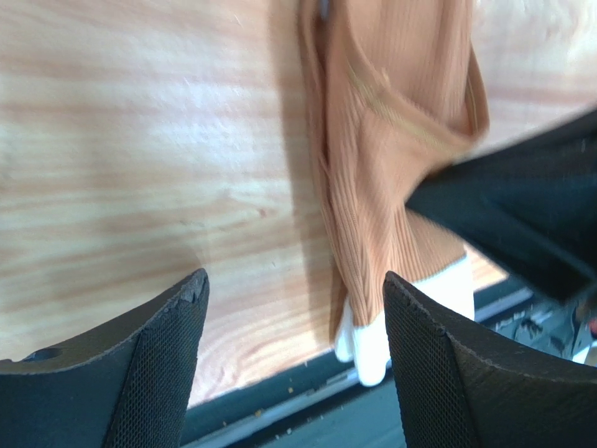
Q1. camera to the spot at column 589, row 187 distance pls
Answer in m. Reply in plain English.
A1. Roughly 0.13 metres from the viewpoint.

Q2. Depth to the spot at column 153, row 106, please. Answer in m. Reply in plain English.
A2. 0.13 metres.

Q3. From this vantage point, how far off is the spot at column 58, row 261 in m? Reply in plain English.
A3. Estimated at 0.12 metres.

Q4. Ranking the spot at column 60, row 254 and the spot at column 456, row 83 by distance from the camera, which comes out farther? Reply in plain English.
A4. The spot at column 456, row 83 is the more distant one.

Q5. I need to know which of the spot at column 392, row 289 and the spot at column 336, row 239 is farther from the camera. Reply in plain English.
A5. The spot at column 336, row 239 is further away.

